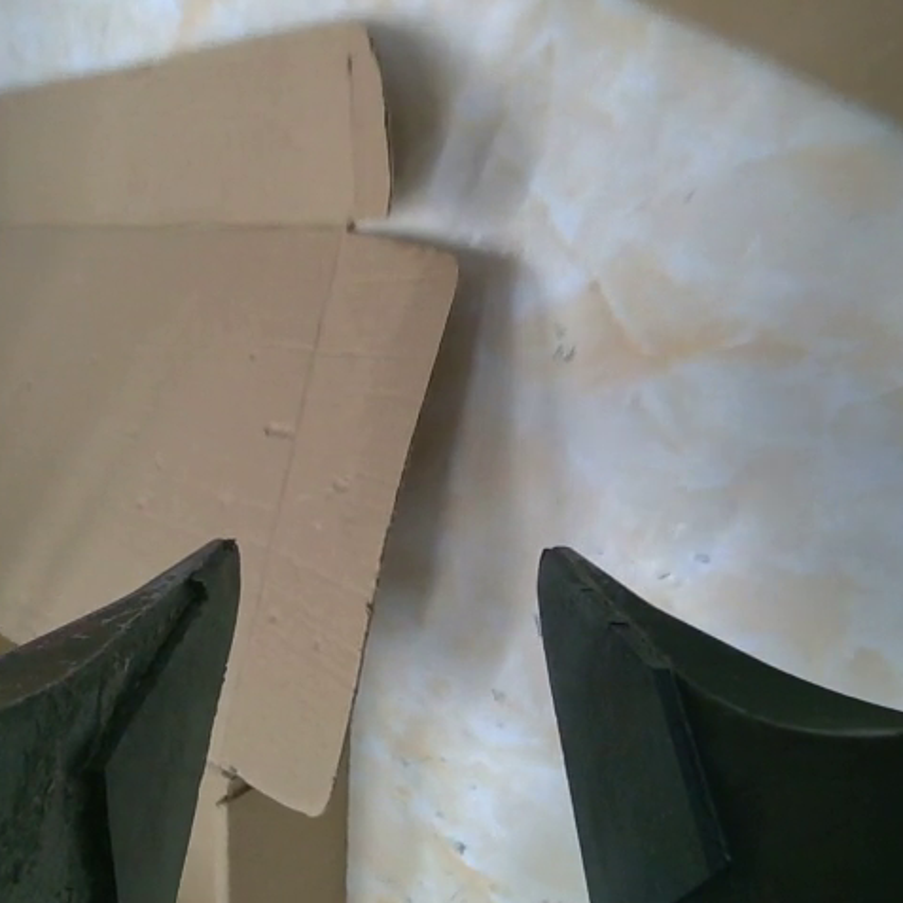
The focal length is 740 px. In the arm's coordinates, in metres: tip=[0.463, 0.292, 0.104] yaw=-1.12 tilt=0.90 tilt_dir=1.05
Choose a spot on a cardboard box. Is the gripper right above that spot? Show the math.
Cardboard box: at (158, 358)
Going straight down, the gripper lands at: (547, 493)
Error right in the image: about -0.155 m
Error up in the image: about 0.035 m
Image right, in the arm's axes = (cos(yaw), sin(yaw)) = (cos(-1.12), sin(-1.12)) = (0.436, -0.900)
Image up, in the arm's axes = (-sin(yaw), cos(yaw)) = (0.900, 0.436)
Move = error right * image right + error up * image up = -0.155 * (0.436, -0.900) + 0.035 * (0.900, 0.436) = (-0.036, 0.155) m
Target = tip + move = (0.463, 0.292) + (-0.036, 0.155) = (0.427, 0.447) m
Length of the move = sqrt((-0.036)^2 + 0.155^2) = 0.159 m
Lined up (within 0.02 m)? 0.159 >= 0.02, so no
